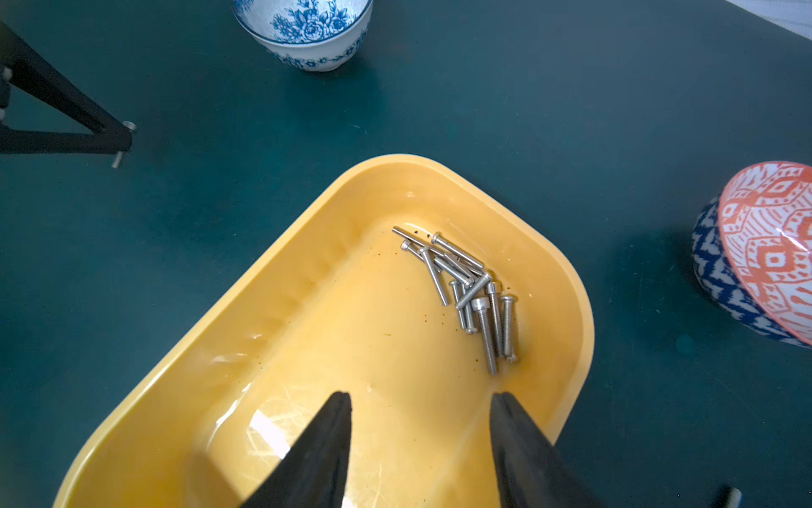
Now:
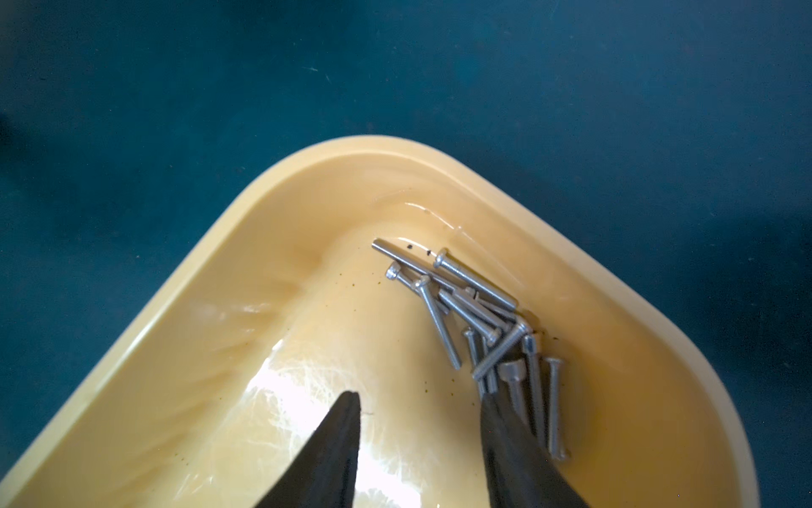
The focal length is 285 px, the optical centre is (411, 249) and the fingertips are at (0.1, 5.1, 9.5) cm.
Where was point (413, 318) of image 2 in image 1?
[417, 275]
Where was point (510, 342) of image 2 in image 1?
[480, 285]
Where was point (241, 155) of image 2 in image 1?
[308, 175]
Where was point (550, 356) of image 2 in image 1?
[505, 296]
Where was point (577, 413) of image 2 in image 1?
[523, 333]
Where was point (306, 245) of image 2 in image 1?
[354, 226]
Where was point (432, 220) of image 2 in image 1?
[431, 213]
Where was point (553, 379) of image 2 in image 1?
[507, 308]
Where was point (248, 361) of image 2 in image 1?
[309, 300]
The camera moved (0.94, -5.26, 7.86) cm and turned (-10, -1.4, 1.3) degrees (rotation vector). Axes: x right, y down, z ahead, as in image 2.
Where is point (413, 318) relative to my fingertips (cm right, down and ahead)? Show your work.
Match in image 1: (417, 275)
Lens distortion: small
Without the rotation = (417, 275) rotated by (10, 1.4, -1.3) degrees = (424, 225)
Parallax in y = 225 - 318 = -93 px
Pixels from centre = 225 - 249 = -24 px
Depth = (focal length * move down - pixels from centre * move ahead) / parallax = (285 * (-5.26) - (-24) * 7.86) / (-93) = (-1499.1 - (-188.64)) / (-93) = -1310.46 / (-93) = 14.1 cm
Right of the camera ≈ 0.1 cm
Down from the camera ≈ 3.2 cm
From the fingertips = (right, down, depth) - fingertips = (0.1, 3.2, 14.1) - (0.1, 5.1, 9.5) = (0.0, -1.9, 4.6) cm
Would the fingertips close on that exact spot? no
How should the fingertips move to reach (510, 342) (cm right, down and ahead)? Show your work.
Match in image 1: (480, 285)
Lens distortion: small
Without the rotation = (480, 285) rotated by (10, 1.4, -1.3) degrees = (487, 233)
Parallax in y = 233 - 342 = -109 px
Pixels from centre = 233 - 249 = -16 px
Depth = (focal length * move down - pixels from centre * move ahead) / parallax = (285 * (-5.26) - (-16) * 7.86) / (-109) = (-1499.1 - (-125.76)) / (-109) = -1373.34 / (-109) = 12.6 cm
Right of the camera ≈ 4.4 cm
Down from the camera ≈ 3.8 cm
From the fingertips = (right, down, depth) - fingertips = (4.4, 3.8, 12.6) - (0.1, 5.1, 9.5) = (4.3, -1.3, 3.1) cm
Would the fingertips close on that exact spot? no
